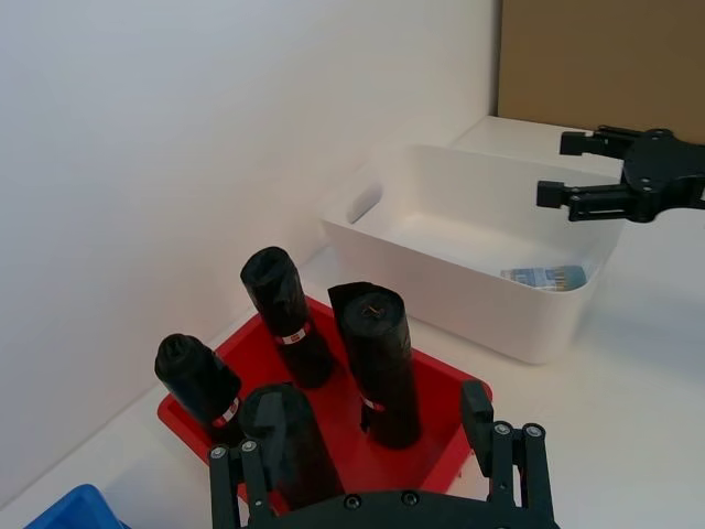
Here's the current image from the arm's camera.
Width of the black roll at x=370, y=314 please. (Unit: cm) Approximately 4.5 cm.
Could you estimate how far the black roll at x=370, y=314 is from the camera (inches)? The camera is 11.8 in from the black roll at x=370, y=314.
